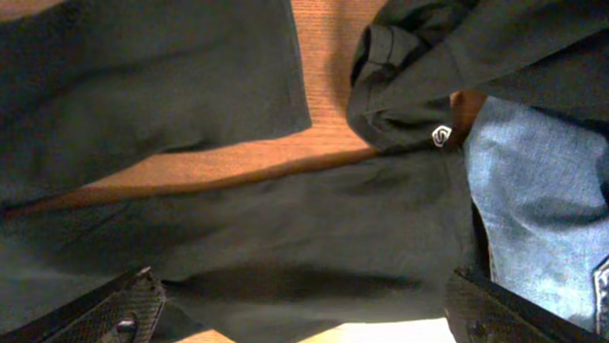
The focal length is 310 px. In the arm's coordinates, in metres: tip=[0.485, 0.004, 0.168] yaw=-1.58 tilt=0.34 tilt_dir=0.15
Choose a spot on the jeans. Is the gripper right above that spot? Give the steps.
Jeans: pixel (536, 155)
Where the gripper would land: (314, 192)
Error right in the picture ~ 0.151 m
Error up in the picture ~ 0.034 m
Picture right, in the arm's axes = (cos(yaw), sin(yaw)) = (cos(-1.58), sin(-1.58)) = (-0.009, -1.000)
Picture up, in the arm's axes = (-sin(yaw), cos(yaw)) = (1.000, -0.009)
Move = error right * picture right + error up * picture up = 0.151 * (-0.009, -1.000) + 0.034 * (1.000, -0.009) = (0.033, -0.151) m
Target = tip + move = (0.485, 0.004) + (0.033, -0.151) = (0.518, -0.147) m
Length of the move = sqrt(0.033**2 + (-0.151)**2) = 0.155 m
Lined up (within 0.02 m)? 0.155 >= 0.02, so no
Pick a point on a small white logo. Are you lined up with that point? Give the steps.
Small white logo: pixel (441, 134)
Where the gripper would land: (314, 192)
Error right in the picture ~ 0.101 m
Error up in the picture ~ 0.049 m
Picture right, in the arm's axes = (cos(yaw), sin(yaw)) = (cos(-1.58), sin(-1.58)) = (-0.009, -1.000)
Picture up, in the arm's axes = (-sin(yaw), cos(yaw)) = (1.000, -0.009)
Move = error right * picture right + error up * picture up = 0.101 * (-0.009, -1.000) + 0.049 * (1.000, -0.009) = (0.048, -0.101) m
Target = tip + move = (0.485, 0.004) + (0.048, -0.101) = (0.533, -0.097) m
Length of the move = sqrt(0.048**2 + (-0.101)**2) = 0.112 m
Lined up (within 0.02 m)? 0.112 >= 0.02, so no
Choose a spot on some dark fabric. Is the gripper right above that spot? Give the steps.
Dark fabric: pixel (140, 77)
Where the gripper would land: (314, 192)
Error right in the picture ~ -0.151 m
Error up in the picture ~ 0.098 m
Picture right, in the arm's axes = (cos(yaw), sin(yaw)) = (cos(-1.58), sin(-1.58)) = (-0.009, -1.000)
Picture up, in the arm's axes = (-sin(yaw), cos(yaw)) = (1.000, -0.009)
Move = error right * picture right + error up * picture up = -0.151 * (-0.009, -1.000) + 0.098 * (1.000, -0.009) = (0.099, 0.150) m
Target = tip + move = (0.485, 0.004) + (0.099, 0.150) = (0.584, 0.154) m
Length of the move = sqrt(0.099**2 + 0.150**2) = 0.180 m
Lined up (within 0.02 m)? 0.180 >= 0.02, so no
